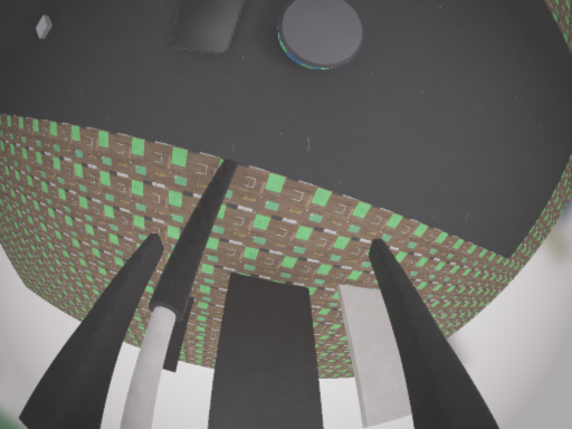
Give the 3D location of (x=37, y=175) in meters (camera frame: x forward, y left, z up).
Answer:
(1.119, 2.278, 0.353)

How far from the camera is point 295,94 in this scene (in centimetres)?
22.6

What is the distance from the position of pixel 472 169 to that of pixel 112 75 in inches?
21.52

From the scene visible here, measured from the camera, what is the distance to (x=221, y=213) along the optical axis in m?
1.414

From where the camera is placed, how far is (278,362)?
1.226m

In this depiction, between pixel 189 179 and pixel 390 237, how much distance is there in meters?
1.461

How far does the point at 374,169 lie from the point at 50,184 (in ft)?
7.815

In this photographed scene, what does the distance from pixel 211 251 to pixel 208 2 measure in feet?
5.265

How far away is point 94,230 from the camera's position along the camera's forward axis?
147.3cm

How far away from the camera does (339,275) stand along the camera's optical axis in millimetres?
1784

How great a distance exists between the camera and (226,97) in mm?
225

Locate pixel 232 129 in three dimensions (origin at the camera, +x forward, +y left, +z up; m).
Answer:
(0.246, 0.062, 0.100)

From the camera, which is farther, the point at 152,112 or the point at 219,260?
the point at 219,260

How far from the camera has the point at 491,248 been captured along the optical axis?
0.389m

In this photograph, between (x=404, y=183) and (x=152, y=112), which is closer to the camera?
(x=152, y=112)

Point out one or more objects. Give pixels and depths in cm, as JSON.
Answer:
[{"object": "can", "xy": [321, 32], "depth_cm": 16.0}]

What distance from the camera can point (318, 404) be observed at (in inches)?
40.66

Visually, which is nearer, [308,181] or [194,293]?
[308,181]
